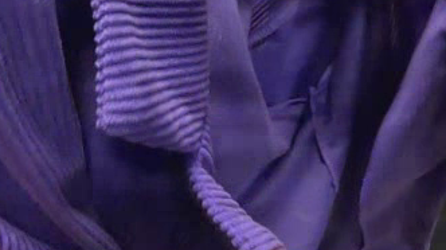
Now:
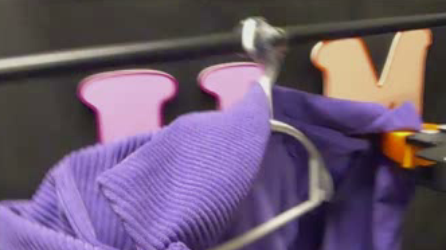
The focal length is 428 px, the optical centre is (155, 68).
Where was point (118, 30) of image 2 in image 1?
out of view
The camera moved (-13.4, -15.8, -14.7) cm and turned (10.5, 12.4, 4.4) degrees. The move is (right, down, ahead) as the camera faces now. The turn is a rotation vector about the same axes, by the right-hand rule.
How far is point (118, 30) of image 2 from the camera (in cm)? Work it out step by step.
Same point in image 1: out of view, so can't triangulate
Depth: about 65.4 cm
